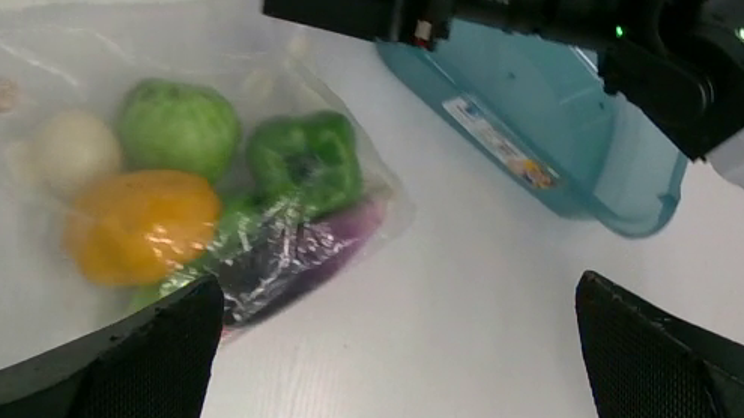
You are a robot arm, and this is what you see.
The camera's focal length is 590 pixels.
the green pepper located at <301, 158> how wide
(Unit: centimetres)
6.5 cm

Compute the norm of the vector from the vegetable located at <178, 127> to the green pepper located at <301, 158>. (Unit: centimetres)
7.4 cm

